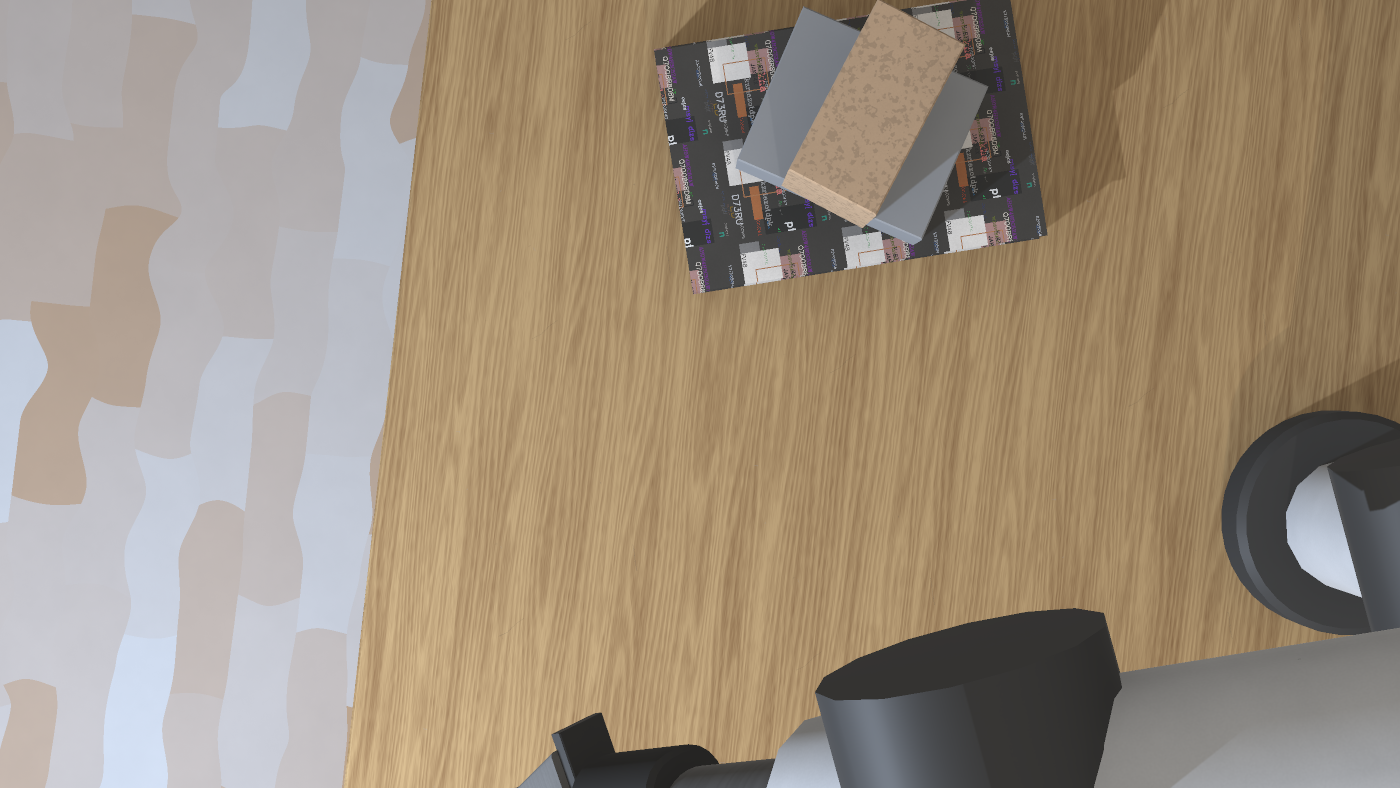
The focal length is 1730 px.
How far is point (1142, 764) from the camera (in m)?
0.49
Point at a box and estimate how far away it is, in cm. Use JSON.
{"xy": [873, 114], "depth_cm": 82.0}
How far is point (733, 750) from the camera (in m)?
0.96
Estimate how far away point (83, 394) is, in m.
1.66
